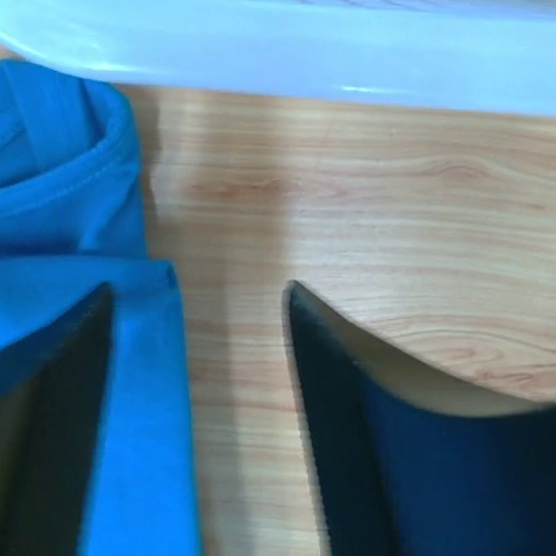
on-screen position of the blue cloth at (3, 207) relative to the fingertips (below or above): Above
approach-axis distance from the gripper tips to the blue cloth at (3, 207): 0.040 meters
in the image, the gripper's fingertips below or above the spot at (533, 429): Above
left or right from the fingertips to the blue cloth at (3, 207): Left
